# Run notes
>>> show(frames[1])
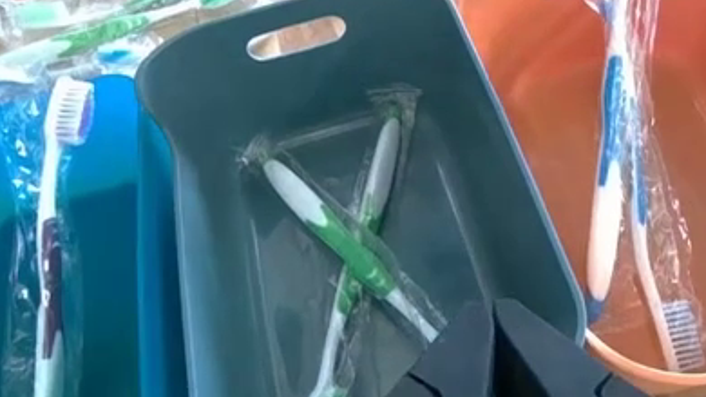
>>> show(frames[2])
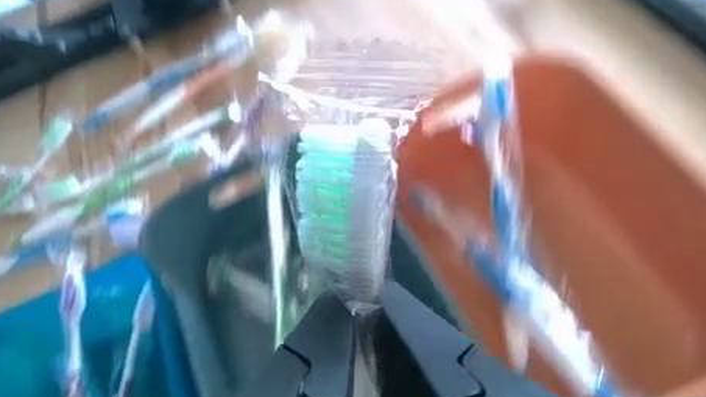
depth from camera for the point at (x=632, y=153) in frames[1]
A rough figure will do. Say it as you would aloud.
twenty-four centimetres

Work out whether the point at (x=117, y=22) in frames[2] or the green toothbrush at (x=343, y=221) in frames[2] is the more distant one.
the point at (x=117, y=22) in frames[2]

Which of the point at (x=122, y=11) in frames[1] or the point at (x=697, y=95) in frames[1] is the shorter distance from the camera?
the point at (x=697, y=95) in frames[1]

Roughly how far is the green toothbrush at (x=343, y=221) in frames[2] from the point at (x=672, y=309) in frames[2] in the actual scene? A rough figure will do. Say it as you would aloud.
twenty-seven centimetres

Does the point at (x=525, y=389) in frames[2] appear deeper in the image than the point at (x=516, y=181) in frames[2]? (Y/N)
N

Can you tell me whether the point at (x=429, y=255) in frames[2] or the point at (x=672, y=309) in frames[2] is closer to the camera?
the point at (x=672, y=309) in frames[2]

